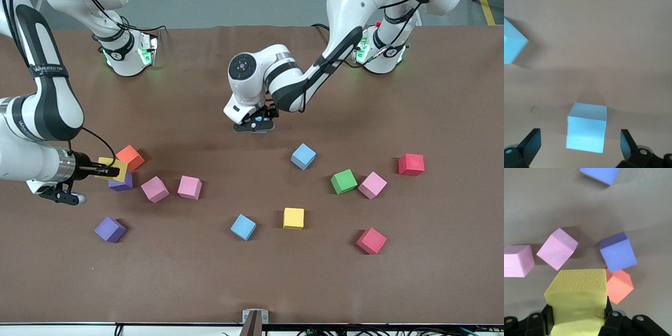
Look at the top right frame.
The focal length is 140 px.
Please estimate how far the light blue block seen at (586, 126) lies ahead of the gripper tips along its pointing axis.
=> 36 millimetres.
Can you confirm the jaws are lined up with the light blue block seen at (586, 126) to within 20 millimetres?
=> Yes.
